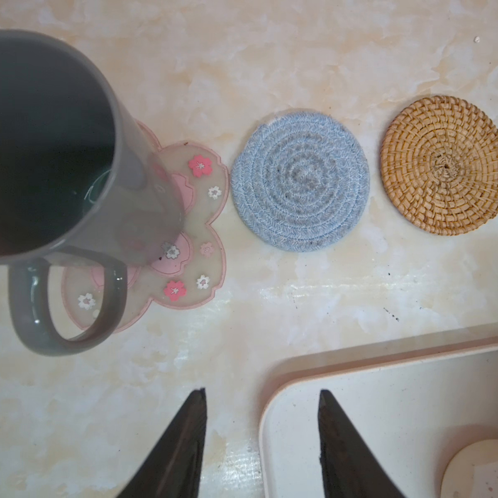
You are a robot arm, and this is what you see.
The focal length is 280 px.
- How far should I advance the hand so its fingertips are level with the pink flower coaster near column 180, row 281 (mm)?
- About 113 mm.
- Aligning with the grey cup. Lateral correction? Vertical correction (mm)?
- 128 mm to the left, then 52 mm up.
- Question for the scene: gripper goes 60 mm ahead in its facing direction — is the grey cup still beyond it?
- Yep.
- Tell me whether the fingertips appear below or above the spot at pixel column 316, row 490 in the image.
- Above.
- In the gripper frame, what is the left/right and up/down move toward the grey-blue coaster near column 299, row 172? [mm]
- 28 mm to the right, then 37 mm up.
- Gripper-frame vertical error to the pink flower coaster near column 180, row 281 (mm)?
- 29 mm down.
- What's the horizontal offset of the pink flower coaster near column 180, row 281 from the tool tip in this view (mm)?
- 62 mm to the left.
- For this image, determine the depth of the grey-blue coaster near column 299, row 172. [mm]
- About 217 mm.
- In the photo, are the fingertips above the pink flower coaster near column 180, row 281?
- Nope.
